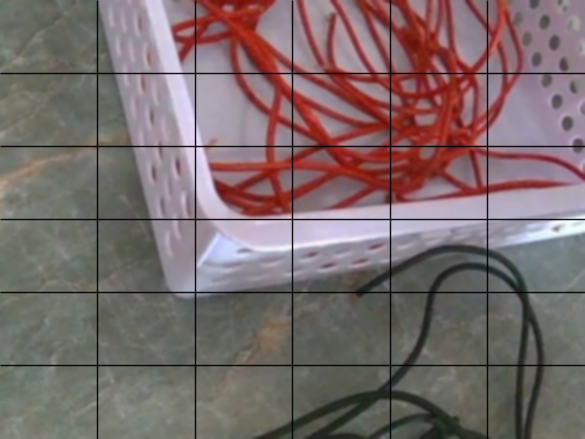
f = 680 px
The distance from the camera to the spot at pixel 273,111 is 30.1cm.
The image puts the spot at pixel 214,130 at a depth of 30.2cm.
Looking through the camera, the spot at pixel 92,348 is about 24.5cm away.
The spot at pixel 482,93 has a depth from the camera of 37.8cm.
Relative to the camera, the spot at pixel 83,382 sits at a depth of 23.9cm.
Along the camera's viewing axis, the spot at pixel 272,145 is 29.5cm out.
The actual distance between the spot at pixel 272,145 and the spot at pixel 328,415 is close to 11.5cm.
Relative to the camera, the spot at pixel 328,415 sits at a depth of 26.7cm.
